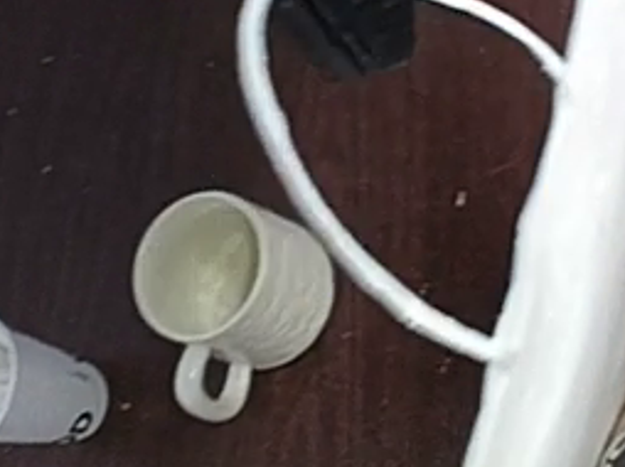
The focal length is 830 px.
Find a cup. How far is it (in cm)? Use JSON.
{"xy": [205, 298], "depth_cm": 52.0}
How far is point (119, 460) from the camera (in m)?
0.548
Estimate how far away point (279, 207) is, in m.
0.559
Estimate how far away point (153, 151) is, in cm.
64.1
